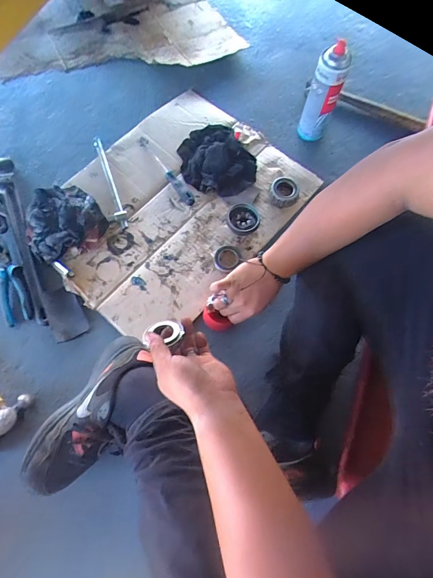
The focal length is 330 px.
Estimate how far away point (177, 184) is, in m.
0.760
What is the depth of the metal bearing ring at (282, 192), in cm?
76.3
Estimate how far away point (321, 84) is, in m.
0.710
